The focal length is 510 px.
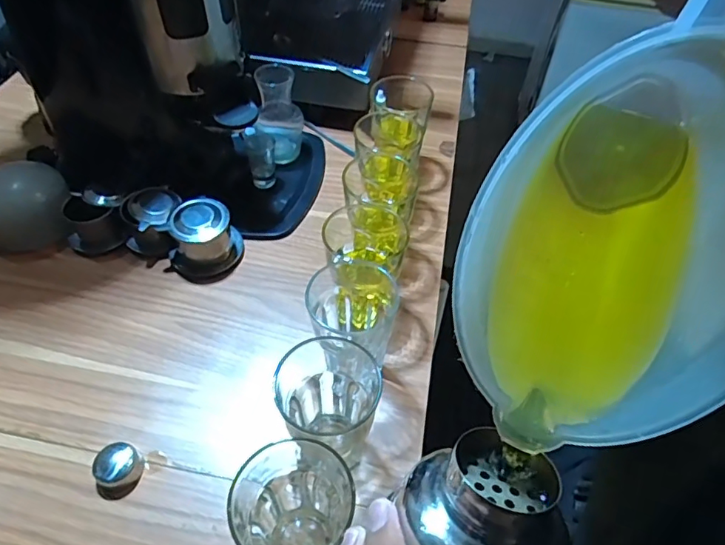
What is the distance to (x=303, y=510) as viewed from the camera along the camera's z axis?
1.521ft

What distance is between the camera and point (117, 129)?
0.683 meters

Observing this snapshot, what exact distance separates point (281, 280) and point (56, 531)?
1.107 feet

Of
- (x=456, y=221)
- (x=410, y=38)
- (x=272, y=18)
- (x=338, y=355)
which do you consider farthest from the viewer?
(x=456, y=221)

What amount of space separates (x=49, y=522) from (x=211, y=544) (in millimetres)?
149

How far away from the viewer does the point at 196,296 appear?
0.627 m

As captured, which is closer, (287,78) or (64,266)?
(64,266)

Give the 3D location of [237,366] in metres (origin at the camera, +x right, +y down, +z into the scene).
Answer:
(-0.138, 0.104, 0.566)

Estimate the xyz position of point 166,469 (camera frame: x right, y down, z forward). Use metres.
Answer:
(-0.190, 0.191, 0.495)

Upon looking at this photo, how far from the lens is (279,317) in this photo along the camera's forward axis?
24.02 inches

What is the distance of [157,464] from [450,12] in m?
1.087

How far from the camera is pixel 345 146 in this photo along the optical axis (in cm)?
82.3

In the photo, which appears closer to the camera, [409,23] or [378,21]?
[378,21]

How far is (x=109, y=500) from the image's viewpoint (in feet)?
1.549

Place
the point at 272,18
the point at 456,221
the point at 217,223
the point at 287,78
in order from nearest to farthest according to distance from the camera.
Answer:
1. the point at 217,223
2. the point at 287,78
3. the point at 272,18
4. the point at 456,221

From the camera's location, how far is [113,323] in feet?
1.967

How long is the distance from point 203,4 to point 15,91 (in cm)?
55.9

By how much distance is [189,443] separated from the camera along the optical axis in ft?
1.682

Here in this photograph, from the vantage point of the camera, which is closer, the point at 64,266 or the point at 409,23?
the point at 64,266

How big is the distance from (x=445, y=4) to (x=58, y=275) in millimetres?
988

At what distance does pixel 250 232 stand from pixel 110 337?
21.6 centimetres

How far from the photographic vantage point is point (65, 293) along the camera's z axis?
62.6 centimetres

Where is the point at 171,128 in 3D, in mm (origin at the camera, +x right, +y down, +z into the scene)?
(-260, -195, 695)
